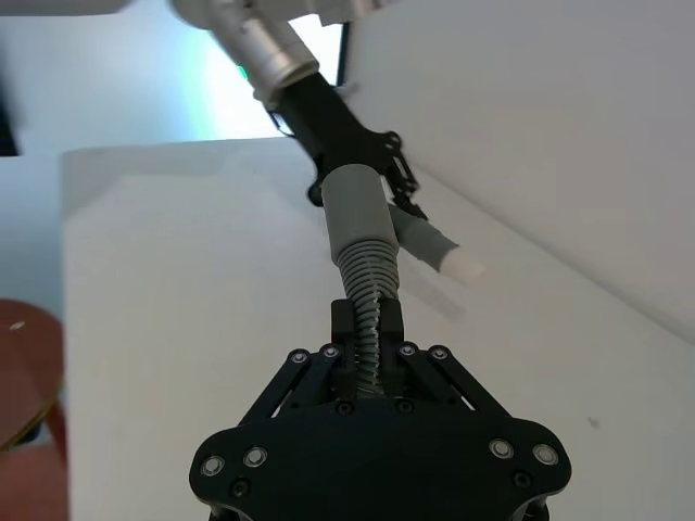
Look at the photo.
### Camera distance of point <415, 323>?
17.3 inches

### Camera distance of point <100, 415>?
12.6 inches

### Camera distance of point <621, 129>?
18.0 inches

### Camera distance of point <491, 132>?
24.4 inches

### Camera distance of point <191, 71>?
39.5 inches

### Camera distance of point <4, 186>?
39.5 inches

### So how far away from us is point <179, 333> in this picture?
15.4 inches

### Find the distance between point <415, 323> and point <491, 132>.
13.4 inches

